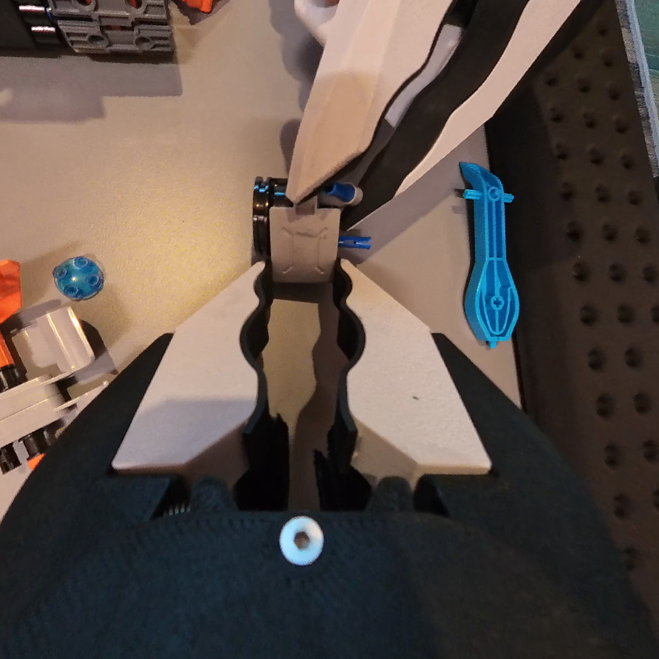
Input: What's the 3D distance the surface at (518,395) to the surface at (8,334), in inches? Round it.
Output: About 9 in.
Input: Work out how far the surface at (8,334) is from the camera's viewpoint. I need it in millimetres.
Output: About 118 mm.
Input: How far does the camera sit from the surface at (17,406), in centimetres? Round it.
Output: About 11 cm.
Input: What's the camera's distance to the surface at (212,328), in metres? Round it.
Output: About 0.09 m.
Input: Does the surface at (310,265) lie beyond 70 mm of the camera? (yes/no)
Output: Yes.
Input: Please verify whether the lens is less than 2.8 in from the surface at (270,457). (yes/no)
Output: No.
